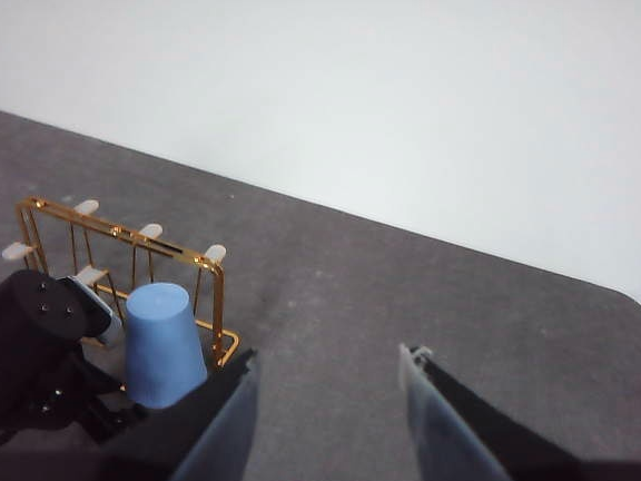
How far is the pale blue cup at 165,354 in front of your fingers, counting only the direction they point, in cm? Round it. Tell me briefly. 31 cm along the approach axis.
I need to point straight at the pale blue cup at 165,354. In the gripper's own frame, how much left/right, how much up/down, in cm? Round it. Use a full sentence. It's 17 cm left and 18 cm down in the gripper's frame.
